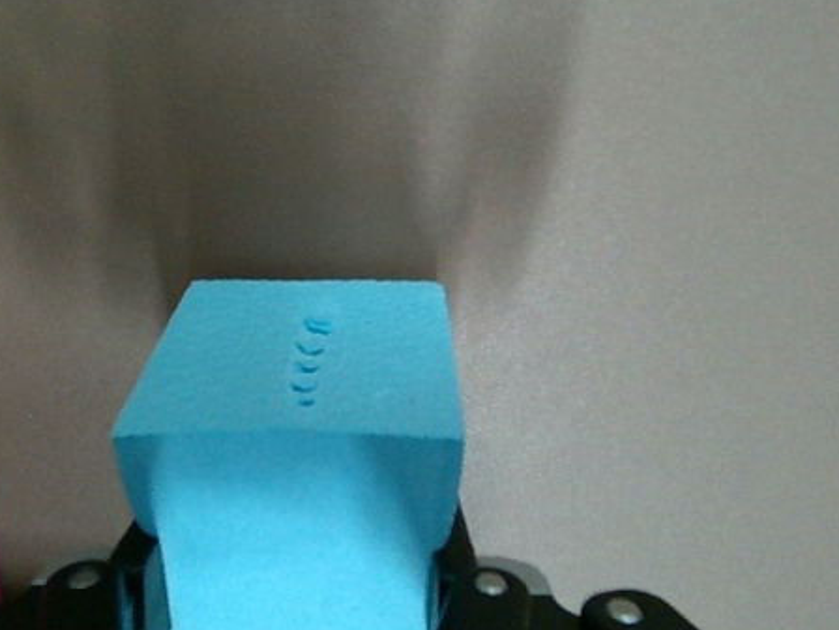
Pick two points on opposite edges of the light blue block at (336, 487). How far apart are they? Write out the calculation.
Physical size ≈ 5.5 cm
Endpoints: (126, 487), (457, 487)
Size in pixels = 457 − 126 = 331 px
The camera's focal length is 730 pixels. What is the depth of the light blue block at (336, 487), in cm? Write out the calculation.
Depth = focal length × physical size / size in pixels = 730 × 5.5 / 331 = 12.1 cm
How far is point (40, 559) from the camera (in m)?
0.215
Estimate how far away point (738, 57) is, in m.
0.153
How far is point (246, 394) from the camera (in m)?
0.124
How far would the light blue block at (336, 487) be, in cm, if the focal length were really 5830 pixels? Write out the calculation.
Depth = focal length × physical size / size in pixels = 5830 × 5.5 / 331 = 96.9 cm
